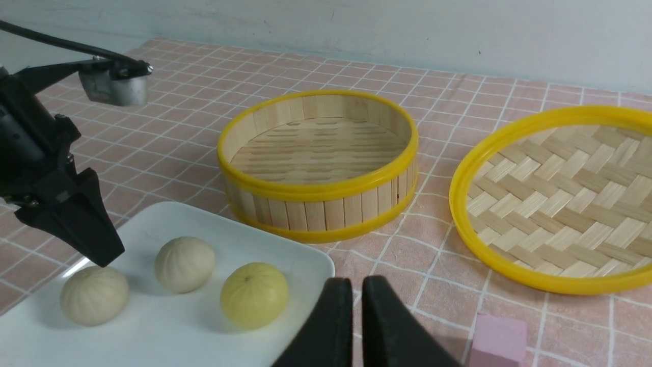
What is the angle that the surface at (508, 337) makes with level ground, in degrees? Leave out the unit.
1

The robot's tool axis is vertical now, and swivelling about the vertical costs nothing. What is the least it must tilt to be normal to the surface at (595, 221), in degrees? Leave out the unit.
19

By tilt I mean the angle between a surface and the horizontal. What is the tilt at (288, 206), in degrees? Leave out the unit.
89

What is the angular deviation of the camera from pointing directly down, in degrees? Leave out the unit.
55

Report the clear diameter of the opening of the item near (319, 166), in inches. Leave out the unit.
8.6

